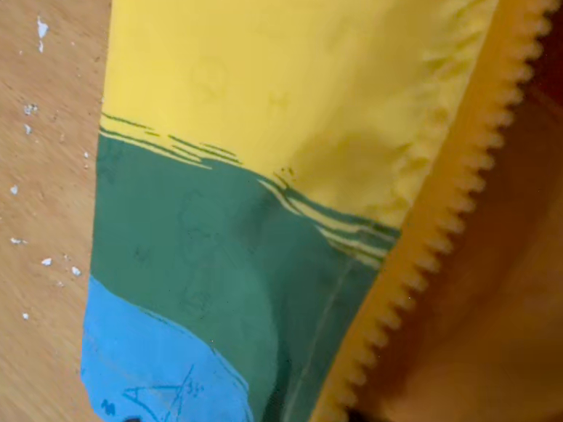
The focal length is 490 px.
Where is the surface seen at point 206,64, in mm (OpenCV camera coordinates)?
(-21, -38, 128)

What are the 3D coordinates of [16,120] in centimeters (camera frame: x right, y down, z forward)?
(-12.2, -3.9, 21.0)

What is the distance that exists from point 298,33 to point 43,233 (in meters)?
0.165

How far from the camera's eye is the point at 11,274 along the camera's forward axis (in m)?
0.234

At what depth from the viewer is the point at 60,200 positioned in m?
0.207

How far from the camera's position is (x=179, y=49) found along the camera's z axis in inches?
5.35

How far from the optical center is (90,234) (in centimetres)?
20.1

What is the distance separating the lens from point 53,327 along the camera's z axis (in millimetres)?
226

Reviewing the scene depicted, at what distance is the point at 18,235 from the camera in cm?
22.5

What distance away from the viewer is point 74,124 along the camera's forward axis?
19.3cm

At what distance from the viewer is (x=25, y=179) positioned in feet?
0.706
